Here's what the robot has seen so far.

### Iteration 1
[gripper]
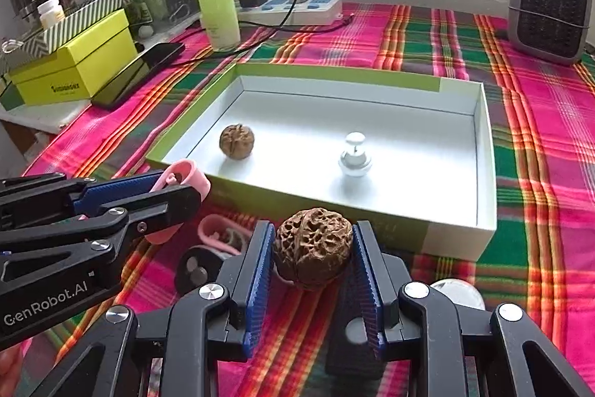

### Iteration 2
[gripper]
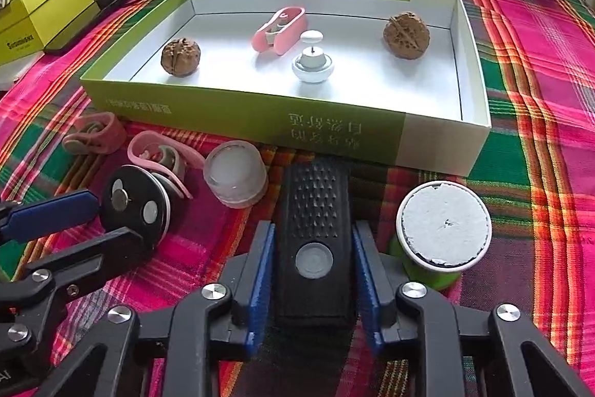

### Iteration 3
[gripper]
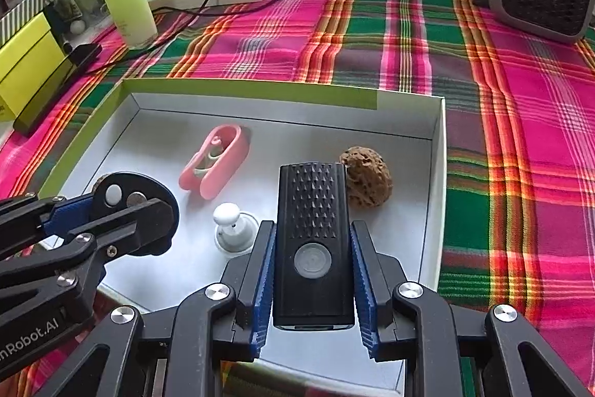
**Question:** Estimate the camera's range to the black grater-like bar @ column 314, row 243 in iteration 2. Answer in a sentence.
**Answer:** Seen from the camera, the black grater-like bar @ column 314, row 243 in iteration 2 lies at a depth of 10.6 centimetres.

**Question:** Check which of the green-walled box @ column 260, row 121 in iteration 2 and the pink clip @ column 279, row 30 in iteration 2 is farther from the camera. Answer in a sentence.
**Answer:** Between the green-walled box @ column 260, row 121 in iteration 2 and the pink clip @ column 279, row 30 in iteration 2, the greater distance from the camera belongs to the pink clip.

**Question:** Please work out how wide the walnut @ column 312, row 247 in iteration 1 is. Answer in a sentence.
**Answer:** The physical width of the walnut @ column 312, row 247 in iteration 1 comes out to 2.7 centimetres.

